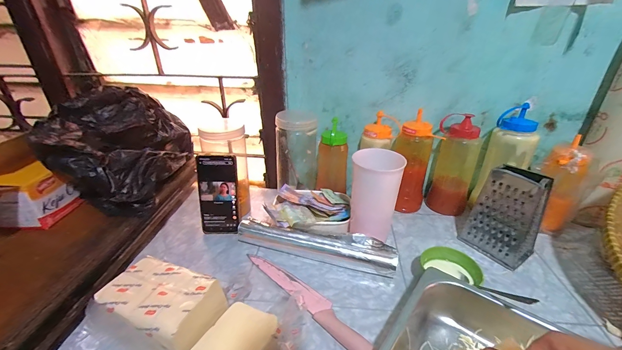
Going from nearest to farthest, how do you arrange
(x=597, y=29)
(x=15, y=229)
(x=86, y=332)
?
1. (x=86, y=332)
2. (x=15, y=229)
3. (x=597, y=29)

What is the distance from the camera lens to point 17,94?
2.948ft

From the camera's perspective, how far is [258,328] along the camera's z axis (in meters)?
0.36

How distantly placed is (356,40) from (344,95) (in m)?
0.11

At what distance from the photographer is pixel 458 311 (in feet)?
1.38

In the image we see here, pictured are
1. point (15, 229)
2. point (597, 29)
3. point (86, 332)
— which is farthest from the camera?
point (597, 29)

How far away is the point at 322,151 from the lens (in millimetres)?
635

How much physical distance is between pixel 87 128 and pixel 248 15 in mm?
400

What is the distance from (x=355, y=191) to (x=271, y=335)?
260 mm

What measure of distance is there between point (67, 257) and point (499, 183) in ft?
2.34

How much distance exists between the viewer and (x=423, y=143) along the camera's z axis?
609 millimetres

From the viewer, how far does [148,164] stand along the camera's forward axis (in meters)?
0.54

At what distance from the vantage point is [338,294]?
1.495 ft

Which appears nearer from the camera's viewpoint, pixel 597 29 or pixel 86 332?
pixel 86 332

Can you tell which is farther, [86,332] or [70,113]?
[70,113]

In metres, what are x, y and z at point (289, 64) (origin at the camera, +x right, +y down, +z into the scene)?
(-0.046, -0.236, 0.590)

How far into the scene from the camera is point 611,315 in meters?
0.43

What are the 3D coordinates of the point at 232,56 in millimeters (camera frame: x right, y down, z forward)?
(-192, -289, 674)

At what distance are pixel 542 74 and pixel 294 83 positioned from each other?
51.1cm

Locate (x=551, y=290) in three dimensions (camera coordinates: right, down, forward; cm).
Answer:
(40.0, 19.2, 46.1)

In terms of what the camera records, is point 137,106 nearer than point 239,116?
Yes

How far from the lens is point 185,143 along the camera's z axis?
0.68 m

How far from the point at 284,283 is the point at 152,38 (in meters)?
0.57
